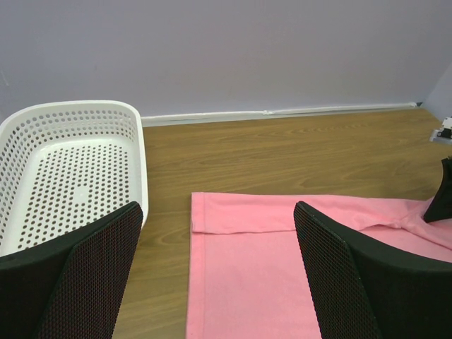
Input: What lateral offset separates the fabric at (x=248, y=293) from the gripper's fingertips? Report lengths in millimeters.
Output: Close to 37 millimeters right.
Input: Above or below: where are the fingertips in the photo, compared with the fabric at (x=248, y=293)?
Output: The fingertips appear above the fabric at (x=248, y=293) in the photo.
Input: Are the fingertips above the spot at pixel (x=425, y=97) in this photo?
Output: No.
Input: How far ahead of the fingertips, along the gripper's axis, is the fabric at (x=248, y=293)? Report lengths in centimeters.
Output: About 3.8 centimeters.
